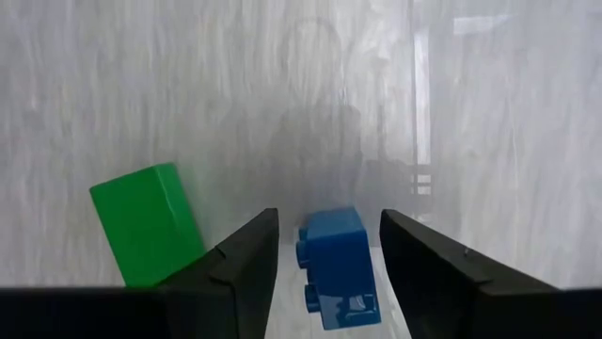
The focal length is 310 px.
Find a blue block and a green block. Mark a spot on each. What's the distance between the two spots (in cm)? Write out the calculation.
Blue block: at (333, 250), depth ≈ 9.6 cm
Green block: at (141, 202), depth ≈ 11.7 cm
Offset in the image plane ≈ 7.3 cm
Depth offset = 11.7 - 9.6 = 2.1 cm
Distance = sqrt(offset in the image plane^2 + depth offset^2) = sqrt(7.3^2 + 2.1^2) = 7.6 cm
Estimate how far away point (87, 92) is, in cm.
13.0
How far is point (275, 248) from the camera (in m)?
0.09
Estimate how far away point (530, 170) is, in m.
0.12
